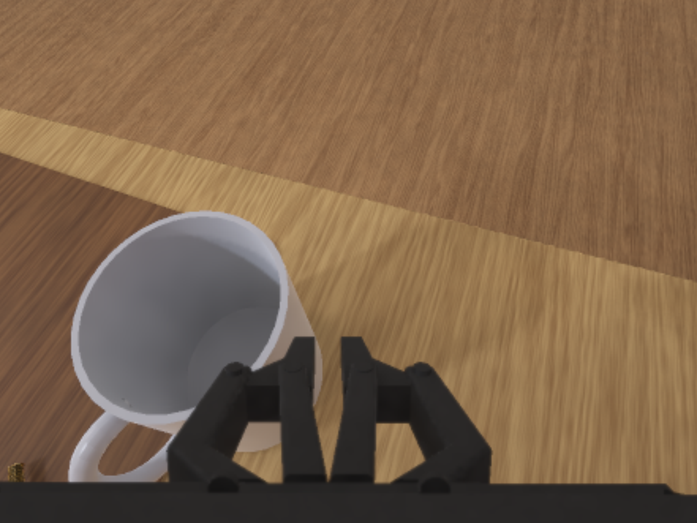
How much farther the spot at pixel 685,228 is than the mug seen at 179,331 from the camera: 0.99 m.
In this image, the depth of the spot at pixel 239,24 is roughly 1.86 m.
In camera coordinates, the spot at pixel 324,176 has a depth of 1.41 m.
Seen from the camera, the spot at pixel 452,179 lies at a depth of 1.36 m.
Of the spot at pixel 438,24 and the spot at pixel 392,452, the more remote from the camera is the spot at pixel 438,24.
